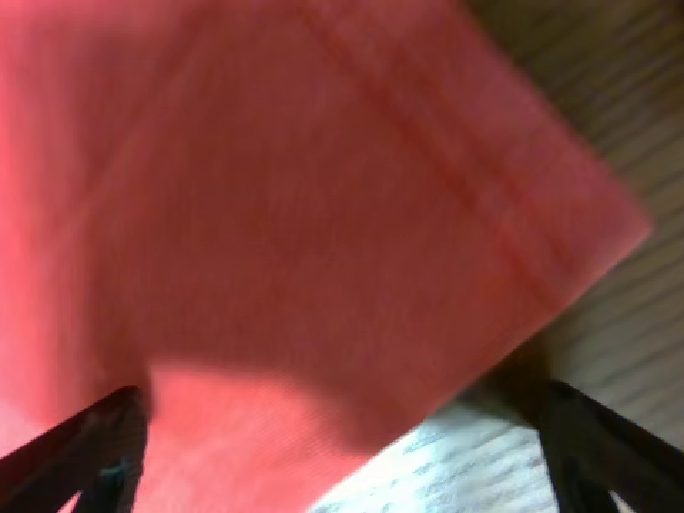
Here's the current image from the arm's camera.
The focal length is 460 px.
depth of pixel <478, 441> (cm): 10
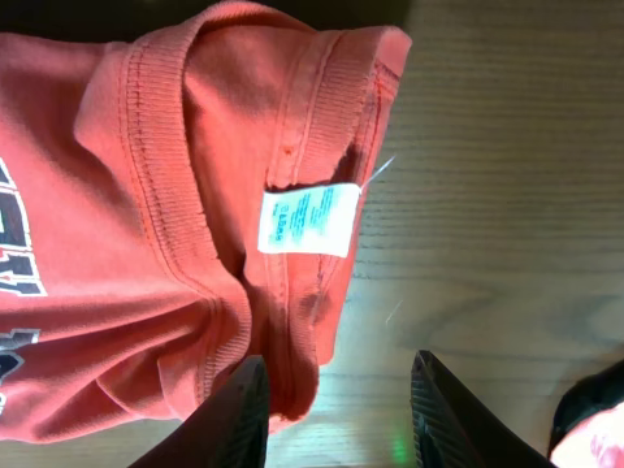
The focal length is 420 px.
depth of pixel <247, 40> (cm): 14
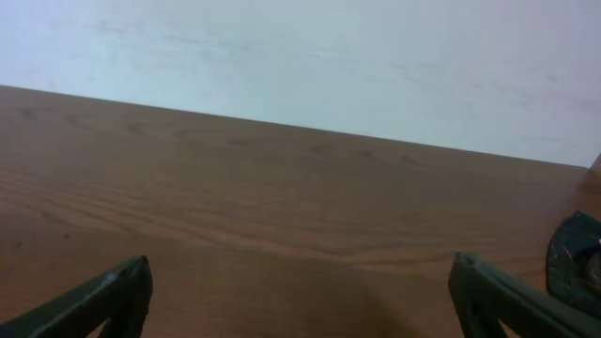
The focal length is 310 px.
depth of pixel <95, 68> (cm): 61
